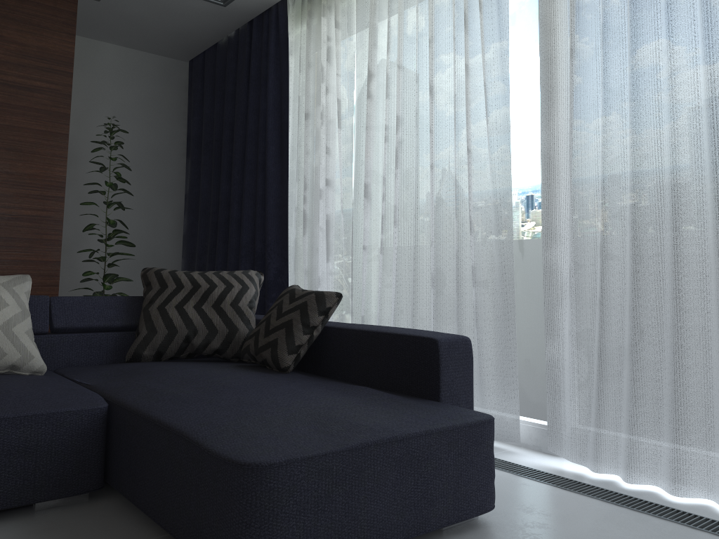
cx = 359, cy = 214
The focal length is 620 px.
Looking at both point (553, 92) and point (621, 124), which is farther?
point (553, 92)

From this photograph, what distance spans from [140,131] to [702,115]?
4.17m

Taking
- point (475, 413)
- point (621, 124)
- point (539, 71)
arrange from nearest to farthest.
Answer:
point (475, 413) → point (621, 124) → point (539, 71)

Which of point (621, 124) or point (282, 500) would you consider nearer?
point (282, 500)

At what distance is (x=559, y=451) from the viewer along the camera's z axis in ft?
7.65

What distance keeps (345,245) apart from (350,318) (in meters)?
0.41

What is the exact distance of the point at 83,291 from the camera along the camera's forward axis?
183 inches

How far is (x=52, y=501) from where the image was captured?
1845 mm

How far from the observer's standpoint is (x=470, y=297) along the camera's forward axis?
2.83 m

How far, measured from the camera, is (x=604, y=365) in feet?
7.25

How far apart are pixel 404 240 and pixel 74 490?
1.84 meters

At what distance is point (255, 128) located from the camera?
171 inches

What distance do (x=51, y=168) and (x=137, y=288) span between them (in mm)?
1544

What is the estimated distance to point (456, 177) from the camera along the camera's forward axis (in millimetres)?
2901

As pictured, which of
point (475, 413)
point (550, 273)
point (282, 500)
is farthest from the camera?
point (550, 273)

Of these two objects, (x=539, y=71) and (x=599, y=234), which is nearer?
(x=599, y=234)

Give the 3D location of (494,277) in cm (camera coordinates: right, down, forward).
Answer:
(59, 28, 273)

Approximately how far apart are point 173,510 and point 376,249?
1.96 metres

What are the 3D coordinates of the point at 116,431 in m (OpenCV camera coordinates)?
(-0.76, 0.68, 1.93)

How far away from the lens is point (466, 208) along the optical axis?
288 cm

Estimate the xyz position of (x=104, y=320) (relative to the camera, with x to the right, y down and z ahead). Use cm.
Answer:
(-116, 48, 281)

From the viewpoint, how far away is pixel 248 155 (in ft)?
14.2

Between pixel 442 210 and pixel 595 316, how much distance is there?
914 mm
